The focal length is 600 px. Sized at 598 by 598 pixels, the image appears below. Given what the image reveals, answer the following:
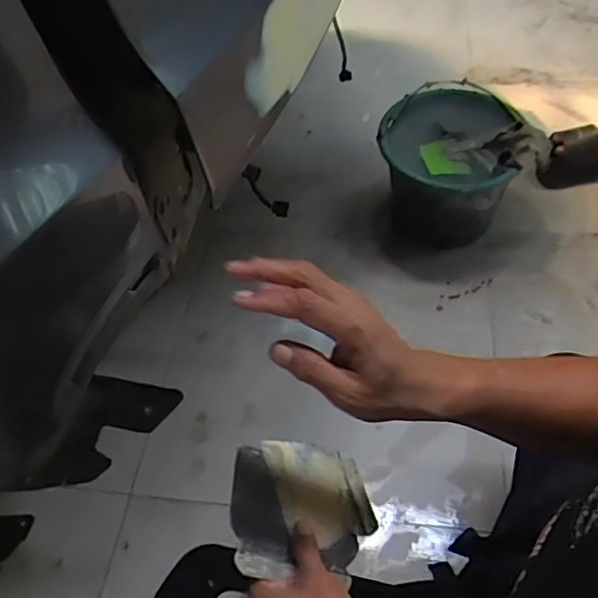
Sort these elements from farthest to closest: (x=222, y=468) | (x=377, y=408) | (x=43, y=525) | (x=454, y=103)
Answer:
(x=454, y=103) > (x=222, y=468) > (x=43, y=525) > (x=377, y=408)

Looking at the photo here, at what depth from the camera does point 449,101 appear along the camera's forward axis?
46.38 inches

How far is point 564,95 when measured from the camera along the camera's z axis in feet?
4.91

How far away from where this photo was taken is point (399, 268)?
123.4 centimetres

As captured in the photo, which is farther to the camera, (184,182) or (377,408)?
(184,182)

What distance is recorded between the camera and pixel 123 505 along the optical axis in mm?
995

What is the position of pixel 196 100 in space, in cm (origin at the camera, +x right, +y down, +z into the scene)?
(-6.8, -13.2, 39.5)

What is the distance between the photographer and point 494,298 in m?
1.14

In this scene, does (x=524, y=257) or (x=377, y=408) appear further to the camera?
(x=524, y=257)

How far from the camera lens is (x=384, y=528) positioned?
93.1 cm

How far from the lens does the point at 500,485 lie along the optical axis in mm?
961

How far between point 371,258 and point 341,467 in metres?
0.72

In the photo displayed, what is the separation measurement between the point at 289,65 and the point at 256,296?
0.25 m

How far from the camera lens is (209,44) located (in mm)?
404

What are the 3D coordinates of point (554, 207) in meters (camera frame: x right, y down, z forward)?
(0.539, -0.194, 1.262)

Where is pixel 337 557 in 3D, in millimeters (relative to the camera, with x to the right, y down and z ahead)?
(33, 220, 507)

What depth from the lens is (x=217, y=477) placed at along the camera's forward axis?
1.04 meters

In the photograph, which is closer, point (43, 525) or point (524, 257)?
point (43, 525)

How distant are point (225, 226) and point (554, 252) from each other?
66.2cm

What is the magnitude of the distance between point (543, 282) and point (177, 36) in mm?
962

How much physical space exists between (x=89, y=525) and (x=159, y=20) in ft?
2.76

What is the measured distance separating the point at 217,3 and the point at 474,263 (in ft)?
2.93

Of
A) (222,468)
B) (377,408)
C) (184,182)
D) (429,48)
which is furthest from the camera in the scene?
(429,48)
